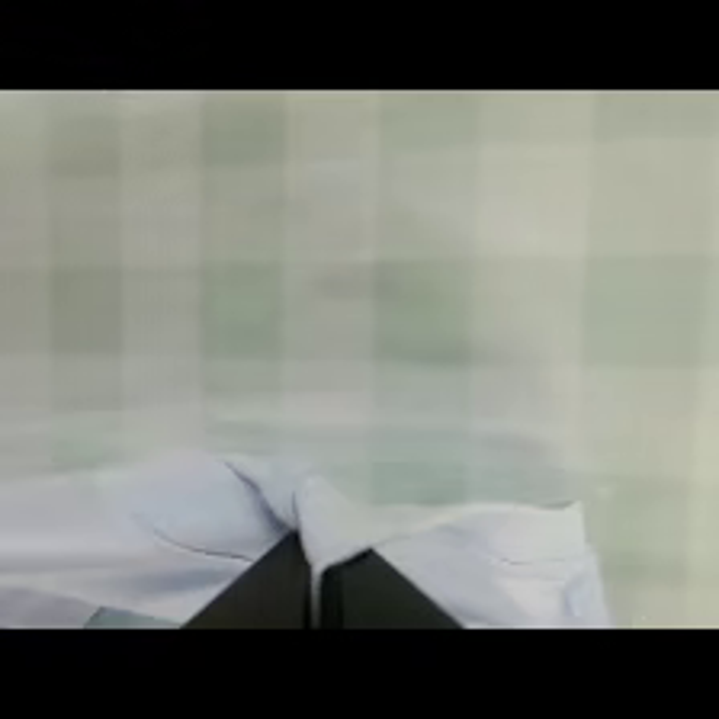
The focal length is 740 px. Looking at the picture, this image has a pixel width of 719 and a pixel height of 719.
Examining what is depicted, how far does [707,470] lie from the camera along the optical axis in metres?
0.25

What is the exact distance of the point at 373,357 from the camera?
0.917 feet

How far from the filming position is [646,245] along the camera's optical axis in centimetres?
24.4

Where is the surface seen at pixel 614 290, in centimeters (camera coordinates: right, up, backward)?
(10.2, 3.7, -25.0)

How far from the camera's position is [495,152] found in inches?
10.09

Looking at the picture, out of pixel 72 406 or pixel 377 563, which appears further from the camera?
pixel 72 406

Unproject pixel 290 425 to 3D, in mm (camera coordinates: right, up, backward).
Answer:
(-9, -10, -295)

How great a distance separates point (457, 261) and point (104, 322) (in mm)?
151

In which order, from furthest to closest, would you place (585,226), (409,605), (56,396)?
(56,396)
(585,226)
(409,605)

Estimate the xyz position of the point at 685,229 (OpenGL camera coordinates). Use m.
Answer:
(0.121, 0.056, -0.240)

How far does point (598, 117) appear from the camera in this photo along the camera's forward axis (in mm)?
244

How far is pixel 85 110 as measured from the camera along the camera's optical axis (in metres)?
0.30

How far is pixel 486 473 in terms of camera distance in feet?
0.89

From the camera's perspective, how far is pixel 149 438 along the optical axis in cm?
31.5

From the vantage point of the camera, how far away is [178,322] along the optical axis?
304mm

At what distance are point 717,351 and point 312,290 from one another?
142 millimetres

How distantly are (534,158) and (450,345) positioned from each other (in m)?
0.07

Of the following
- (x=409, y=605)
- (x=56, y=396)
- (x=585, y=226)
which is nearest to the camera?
(x=409, y=605)

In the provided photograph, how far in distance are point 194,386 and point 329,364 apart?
6.0cm

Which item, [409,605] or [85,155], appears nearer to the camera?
[409,605]

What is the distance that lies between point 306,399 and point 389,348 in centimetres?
4.0

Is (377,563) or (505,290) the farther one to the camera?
(505,290)

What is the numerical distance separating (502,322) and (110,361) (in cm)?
16.4
